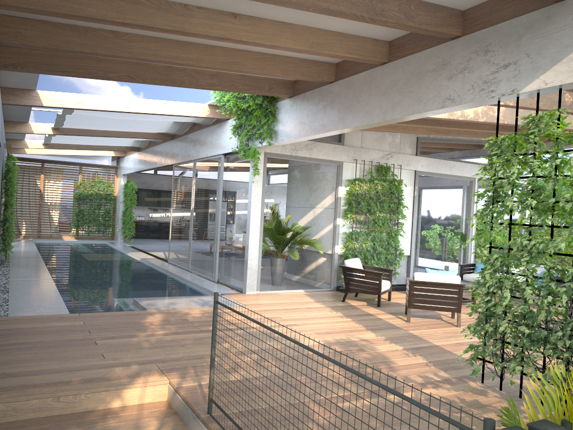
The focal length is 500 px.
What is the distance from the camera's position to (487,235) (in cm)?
467

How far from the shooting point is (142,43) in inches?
224

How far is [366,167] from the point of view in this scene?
10489 millimetres

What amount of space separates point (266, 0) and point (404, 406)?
3.51 m

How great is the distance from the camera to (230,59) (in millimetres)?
6204

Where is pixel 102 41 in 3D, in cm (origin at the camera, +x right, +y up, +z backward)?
(-203, 191, -547)

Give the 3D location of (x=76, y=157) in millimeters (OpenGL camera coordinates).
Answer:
(-8522, 2355, -20179)

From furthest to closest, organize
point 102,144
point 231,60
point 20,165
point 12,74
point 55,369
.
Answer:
1. point 20,165
2. point 102,144
3. point 12,74
4. point 231,60
5. point 55,369

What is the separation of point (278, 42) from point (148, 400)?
12.3ft

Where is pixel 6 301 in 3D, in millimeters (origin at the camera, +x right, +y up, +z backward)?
(-4149, -1281, -7352)

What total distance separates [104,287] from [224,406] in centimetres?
638

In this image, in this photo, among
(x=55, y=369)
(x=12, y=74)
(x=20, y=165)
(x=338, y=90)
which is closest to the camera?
(x=55, y=369)

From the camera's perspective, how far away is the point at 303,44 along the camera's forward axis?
541 cm

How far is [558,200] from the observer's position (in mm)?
4122

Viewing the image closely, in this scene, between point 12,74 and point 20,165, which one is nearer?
point 12,74

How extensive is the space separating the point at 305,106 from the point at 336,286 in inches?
162

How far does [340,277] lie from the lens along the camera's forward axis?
401 inches

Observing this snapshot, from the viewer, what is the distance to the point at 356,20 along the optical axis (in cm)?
452

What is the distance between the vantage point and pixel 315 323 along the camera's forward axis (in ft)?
22.9

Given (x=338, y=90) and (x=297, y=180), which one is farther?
(x=297, y=180)

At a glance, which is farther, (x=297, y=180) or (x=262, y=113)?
(x=297, y=180)

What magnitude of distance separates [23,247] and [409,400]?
16.1m

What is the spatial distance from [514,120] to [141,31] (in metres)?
6.97
